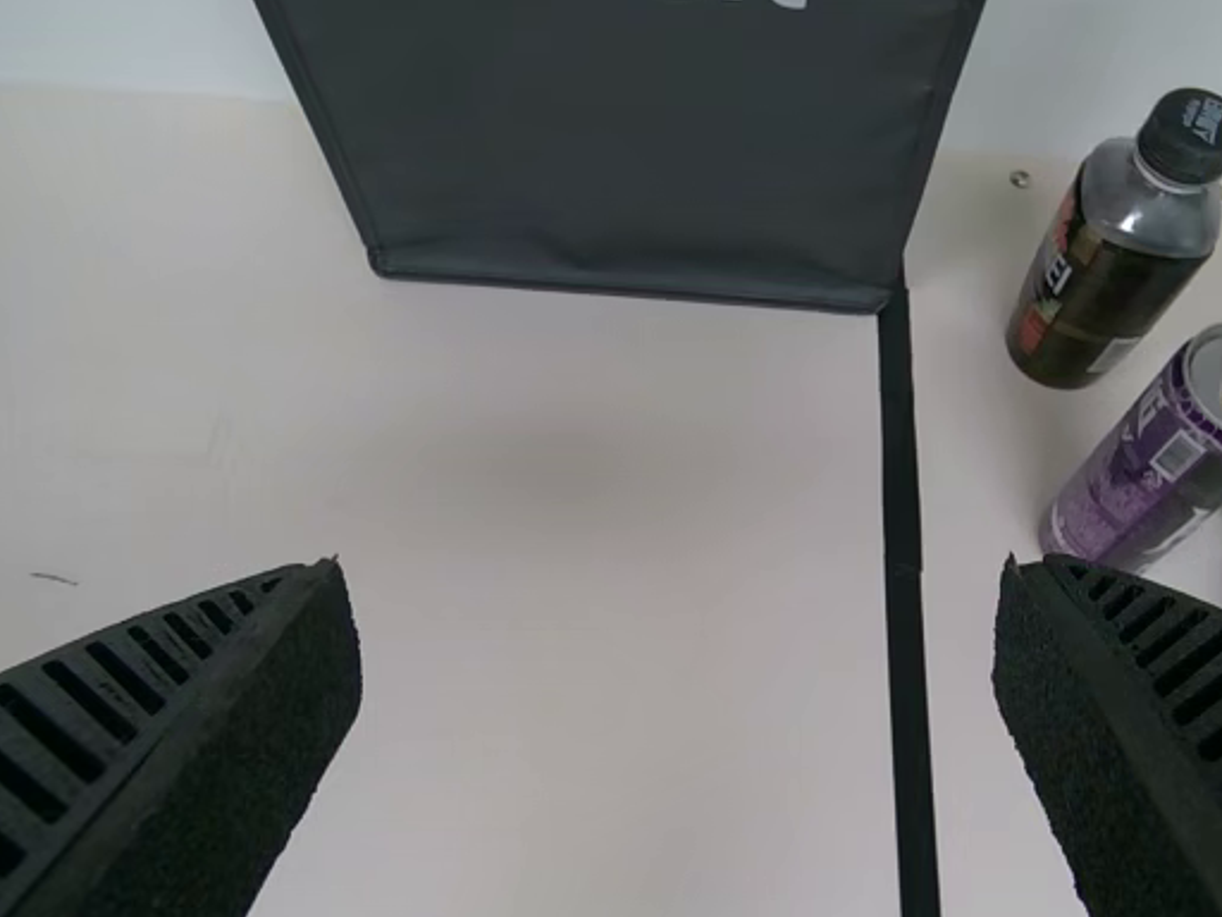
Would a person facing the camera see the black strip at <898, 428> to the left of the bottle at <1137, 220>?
no
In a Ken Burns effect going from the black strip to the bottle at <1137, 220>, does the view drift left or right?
right
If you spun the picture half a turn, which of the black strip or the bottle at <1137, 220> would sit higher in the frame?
the black strip
